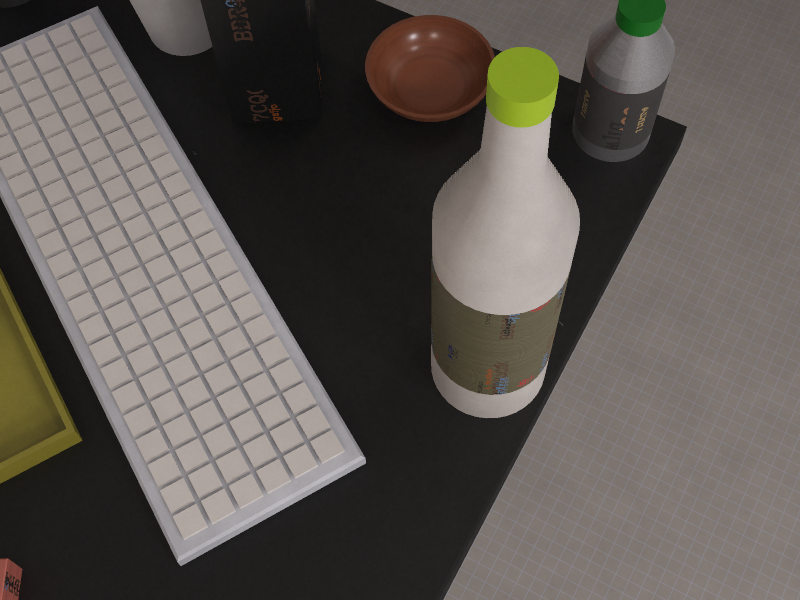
1. Depth reading at the bottle at (623,81), in millimeters? Leave out the unit.
722
2. I'd like to know which is nearer the camera: point (261,507) or point (391,129).
point (261,507)
3. Does the bowl at (429,67) lie beyond 1000 millimetres of the camera?
no
4. hey which is further back, point (132,427) or point (33,66)
point (33,66)
5. Depth to the keyboard at (158,294), please. (in millimeters) Leave out the unit.
744
